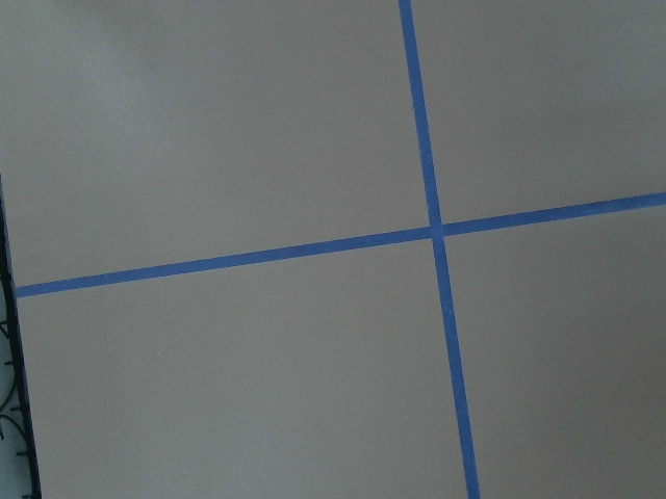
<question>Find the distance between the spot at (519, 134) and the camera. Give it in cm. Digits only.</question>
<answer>39.3</answer>
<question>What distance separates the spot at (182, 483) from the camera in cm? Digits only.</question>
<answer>43.4</answer>
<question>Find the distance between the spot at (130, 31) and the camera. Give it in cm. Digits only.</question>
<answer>43.8</answer>
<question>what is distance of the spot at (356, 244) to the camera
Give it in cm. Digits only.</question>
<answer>41.2</answer>
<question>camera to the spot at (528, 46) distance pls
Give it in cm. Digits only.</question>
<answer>39.2</answer>
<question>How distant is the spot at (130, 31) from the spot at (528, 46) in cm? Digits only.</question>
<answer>34.7</answer>
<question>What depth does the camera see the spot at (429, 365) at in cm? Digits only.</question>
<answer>40.4</answer>
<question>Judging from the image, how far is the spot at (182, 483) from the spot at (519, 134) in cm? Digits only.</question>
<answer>42.1</answer>
